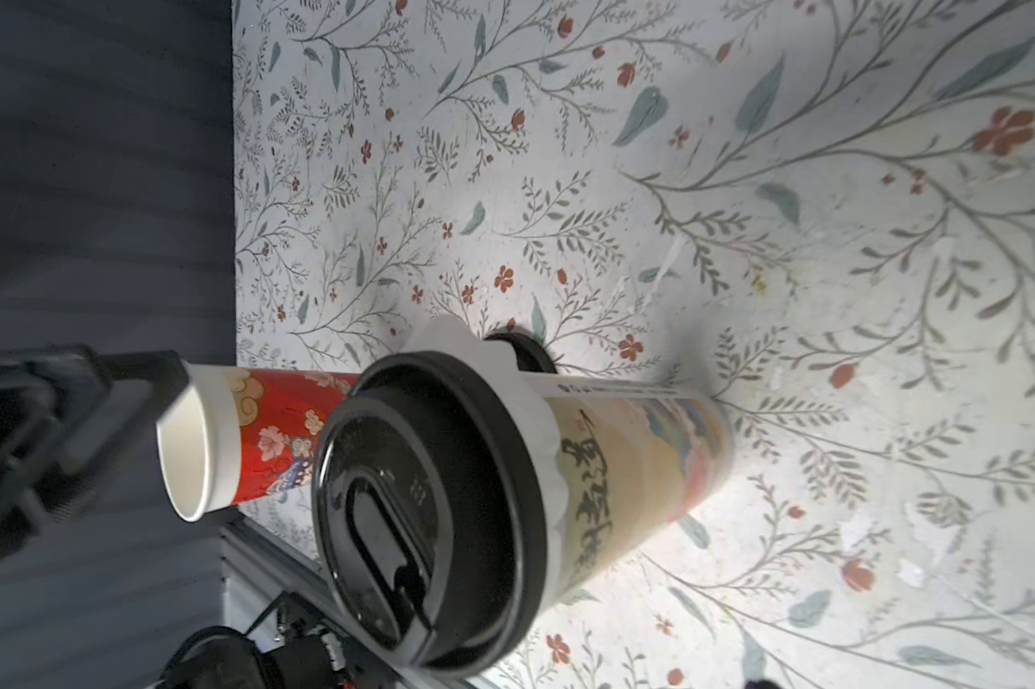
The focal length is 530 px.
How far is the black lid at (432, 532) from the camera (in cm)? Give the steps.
Real size ≈ 8.4 cm
Edge pixels: (389, 357), (468, 674)
Size in pixels = √((468 - 389)² + (674 - 357)²) = 327 px
Depth = focal length × real size / size in pixels = 530 × 8.4 / 327 = 13.6 cm
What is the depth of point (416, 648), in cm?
13.9
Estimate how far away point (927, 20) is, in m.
0.204
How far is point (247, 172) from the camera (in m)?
0.626
